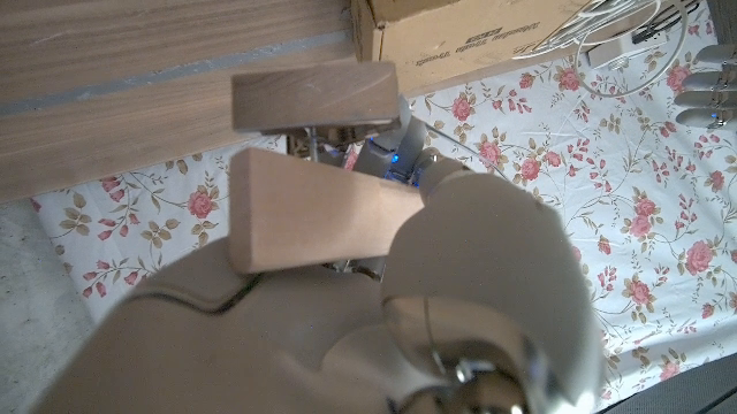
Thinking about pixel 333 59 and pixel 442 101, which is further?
pixel 442 101

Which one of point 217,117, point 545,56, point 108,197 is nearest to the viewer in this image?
point 217,117

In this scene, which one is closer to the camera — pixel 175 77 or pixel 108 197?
pixel 175 77

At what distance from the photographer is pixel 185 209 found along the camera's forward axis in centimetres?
51.3

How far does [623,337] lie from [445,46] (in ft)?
2.702

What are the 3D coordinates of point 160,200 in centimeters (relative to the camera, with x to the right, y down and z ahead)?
(-41.8, -2.8, 50.4)

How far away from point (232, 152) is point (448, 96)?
1.586 ft

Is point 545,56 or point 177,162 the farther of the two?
point 545,56

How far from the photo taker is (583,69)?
25.81 inches

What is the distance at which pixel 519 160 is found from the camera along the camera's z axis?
2.014 feet

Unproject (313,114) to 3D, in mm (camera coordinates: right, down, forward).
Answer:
(-20, -32, 88)

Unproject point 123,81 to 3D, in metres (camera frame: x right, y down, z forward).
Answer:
(-0.234, -0.117, 0.241)

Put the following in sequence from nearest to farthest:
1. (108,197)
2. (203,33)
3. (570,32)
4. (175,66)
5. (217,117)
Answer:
(203,33) < (175,66) < (217,117) < (570,32) < (108,197)

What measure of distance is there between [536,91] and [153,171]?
2.816ft

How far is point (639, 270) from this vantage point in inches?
26.02

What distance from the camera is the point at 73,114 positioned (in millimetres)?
262

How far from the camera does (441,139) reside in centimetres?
58.6

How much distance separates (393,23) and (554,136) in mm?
635

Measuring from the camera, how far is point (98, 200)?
0.482 meters

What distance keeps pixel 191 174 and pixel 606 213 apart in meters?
0.962

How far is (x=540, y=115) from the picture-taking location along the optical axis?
62.5cm

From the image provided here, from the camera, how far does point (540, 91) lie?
628 millimetres

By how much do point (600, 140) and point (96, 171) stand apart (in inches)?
41.73
